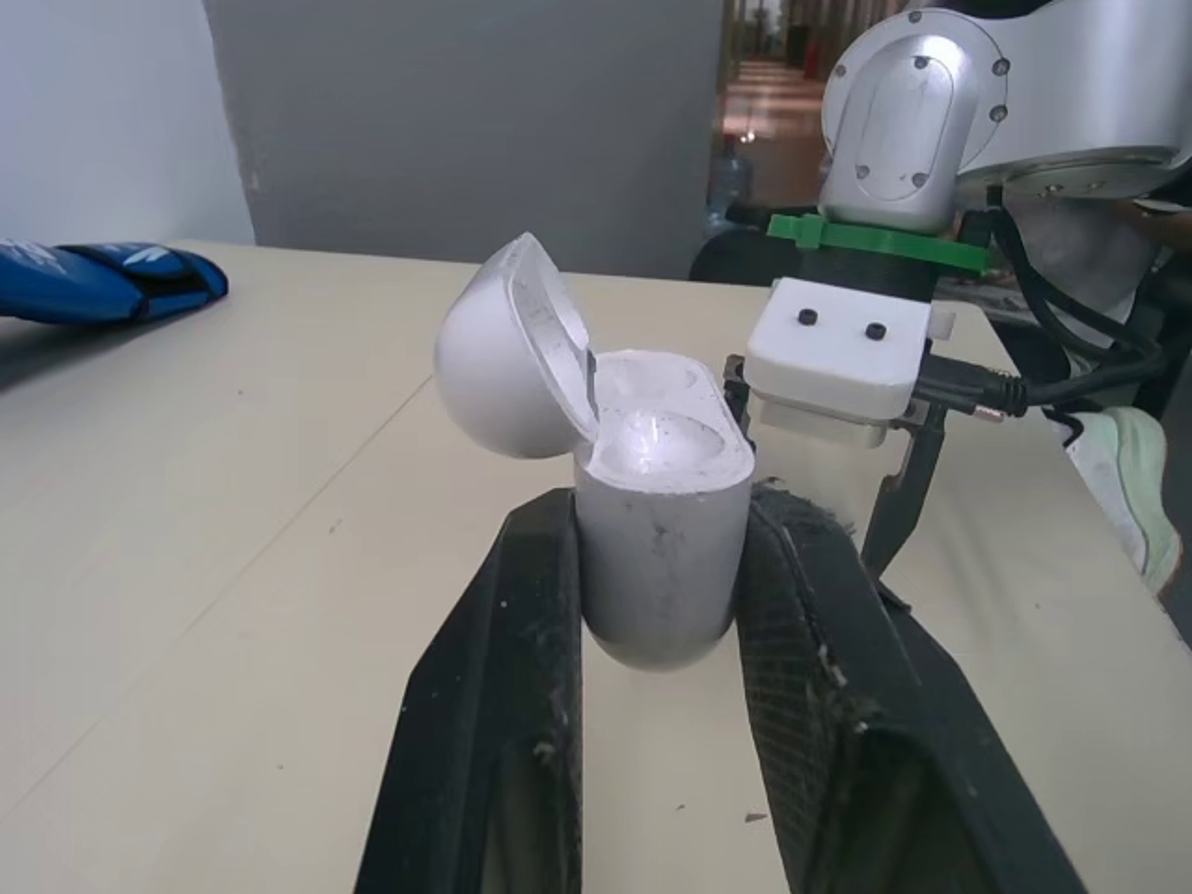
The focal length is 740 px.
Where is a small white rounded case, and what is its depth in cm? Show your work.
Location: (663, 457)
Edge pixels: (492, 257), (729, 621)
Span in pixels = sqrt((729 - 492)^2 + (621 - 257)^2) = 434 px
True span ≈ 5.1 cm
Depth = focal length * true span / span in pixels = 740 * 5.1 / 434 = 8.7 cm
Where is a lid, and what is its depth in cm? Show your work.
Location: (514, 364)
Edge pixels: (476, 276), (553, 455)
Span in pixels = sqrt((553 - 476)^2 + (455 - 276)^2) = 195 px
True span ≈ 2.2 cm
Depth = focal length * true span / span in pixels = 740 * 2.2 / 195 = 8.3 cm
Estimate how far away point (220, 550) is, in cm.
32.1
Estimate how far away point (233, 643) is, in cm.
27.4
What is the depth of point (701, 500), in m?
0.076
